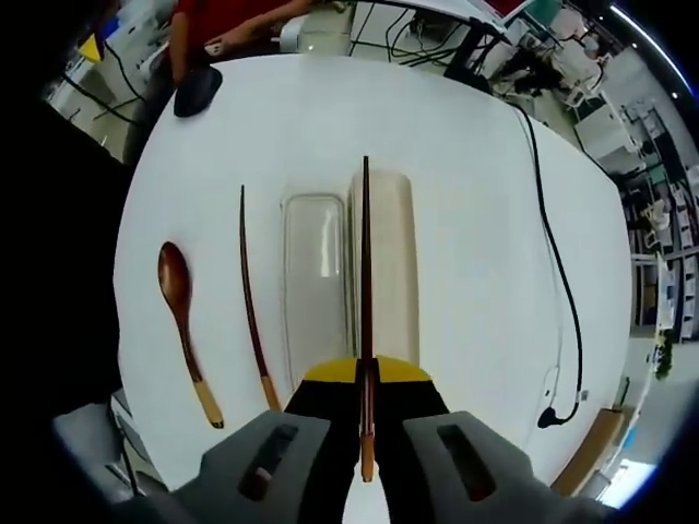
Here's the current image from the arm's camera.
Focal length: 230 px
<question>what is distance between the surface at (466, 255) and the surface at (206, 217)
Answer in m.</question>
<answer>0.261 m</answer>
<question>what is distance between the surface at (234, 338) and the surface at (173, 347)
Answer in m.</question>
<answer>0.077 m</answer>
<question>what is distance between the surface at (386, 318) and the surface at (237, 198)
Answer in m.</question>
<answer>0.173 m</answer>
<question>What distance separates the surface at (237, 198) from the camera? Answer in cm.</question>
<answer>19.2 cm</answer>
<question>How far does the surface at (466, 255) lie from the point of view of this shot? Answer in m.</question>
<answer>0.220 m</answer>
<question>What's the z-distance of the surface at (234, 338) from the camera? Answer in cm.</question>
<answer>17.3 cm</answer>
